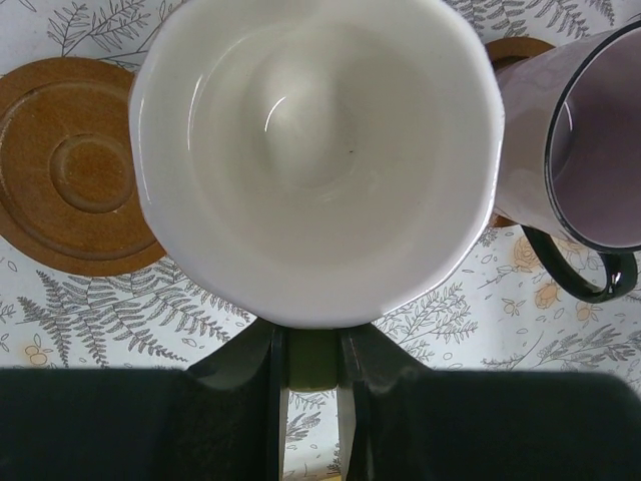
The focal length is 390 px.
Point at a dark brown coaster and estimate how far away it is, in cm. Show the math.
Position in the image: (70, 207)
Edges: (49, 59), (87, 274)
Span in pixels = √((87 - 49)² + (274 - 59)²) = 218 px
Physical span ≈ 10.6 cm
Depth = focal length · physical span / span in pixels = 390 · 10.6 / 218 = 19.0 cm
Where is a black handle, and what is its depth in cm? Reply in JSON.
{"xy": [622, 275], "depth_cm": 17.5}
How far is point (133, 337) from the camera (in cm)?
23.3
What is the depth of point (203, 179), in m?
0.10
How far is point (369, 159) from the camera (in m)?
0.11
